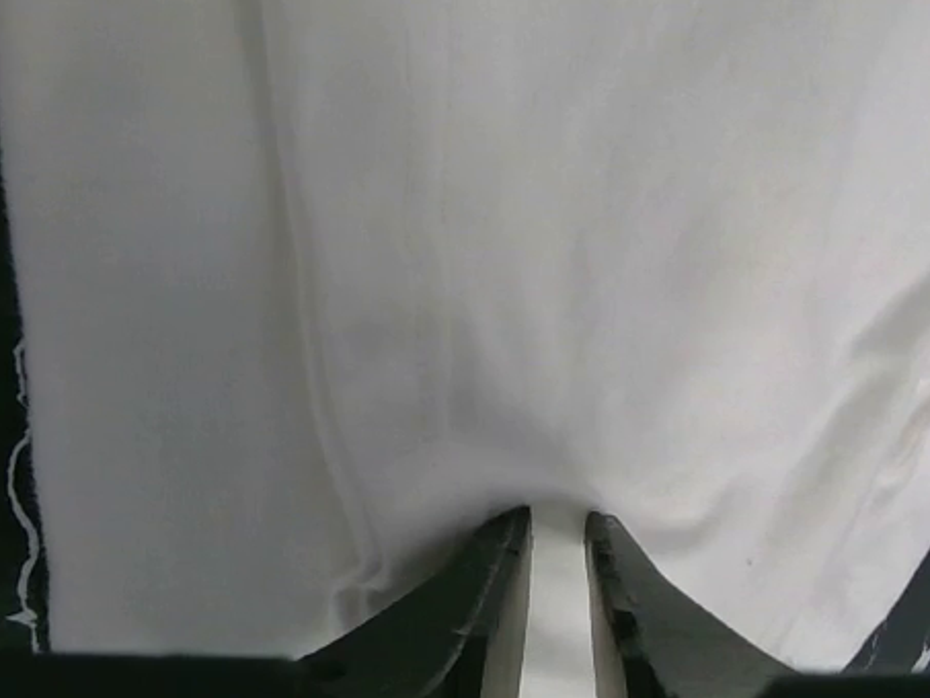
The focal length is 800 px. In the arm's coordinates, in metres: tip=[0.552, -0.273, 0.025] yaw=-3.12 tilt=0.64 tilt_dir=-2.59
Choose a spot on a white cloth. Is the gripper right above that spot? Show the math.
White cloth: at (621, 230)
Going straight down, the gripper lands at: (549, 524)
Gap right in the picture ≈ 0.014 m
Gap up in the picture ≈ 0.055 m
Picture right, in the arm's axes = (cos(yaw), sin(yaw)) = (cos(-3.12), sin(-3.12)) = (-1.000, -0.022)
Picture up, in the arm's axes = (-sin(yaw), cos(yaw)) = (0.022, -1.000)
Move = gap right × picture right + gap up × picture up = 0.014 × (-1.000, -0.022) + 0.055 × (0.022, -1.000) = (-0.013, -0.055) m
New position = tip + move = (0.552, -0.273) + (-0.013, -0.055) = (0.539, -0.328) m
Length of the move = √((-0.013)² + (-0.055)²) = 0.057 m
Lined up (within 0.02 m)? 0.057 ≥ 0.02, so no
